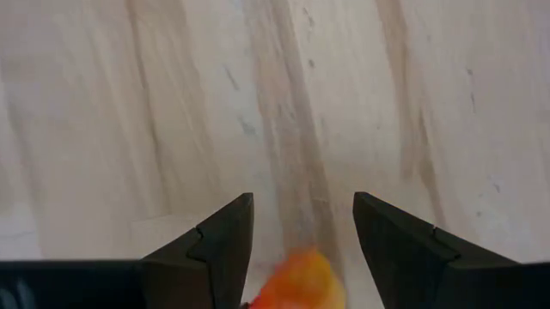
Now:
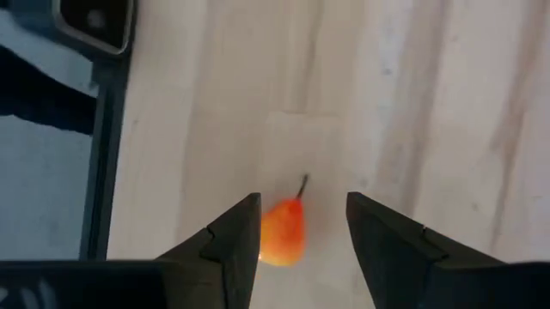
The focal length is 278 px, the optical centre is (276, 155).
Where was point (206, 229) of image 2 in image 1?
on the gripper
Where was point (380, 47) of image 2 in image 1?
[234, 107]
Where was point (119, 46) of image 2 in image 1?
out of view
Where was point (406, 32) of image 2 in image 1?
[256, 79]
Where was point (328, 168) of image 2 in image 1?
hidden
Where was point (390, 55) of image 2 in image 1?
[249, 111]
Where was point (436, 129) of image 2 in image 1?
[336, 178]
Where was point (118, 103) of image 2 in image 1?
out of view
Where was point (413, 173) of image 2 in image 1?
[332, 239]
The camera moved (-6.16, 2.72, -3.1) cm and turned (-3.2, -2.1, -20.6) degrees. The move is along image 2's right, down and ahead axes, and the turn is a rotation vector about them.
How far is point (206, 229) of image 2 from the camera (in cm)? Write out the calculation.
Same point in image 1: it moves with the camera, so can't triangulate
Estimated depth ≈ 7.2 cm
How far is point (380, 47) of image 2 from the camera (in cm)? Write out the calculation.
Same point in image 1: (234, 107)
Lens distortion: small
Corrected for the turn = (234, 107) rotated by (3.2, 2.1, 20.6) degrees = (266, 81)
Parallax in x = 266 - 380 = -114 px
Pixels from centre = 266 - 276 = -10 px
Depth = (focal length * move right - pixels from centre * move ahead) / parallax = (278 * (-6.16) - (-10) * (-3.1)) / (-114) = (-1712.48 - 31) / (-114) = -1743.48 / (-114) = 15.3 cm
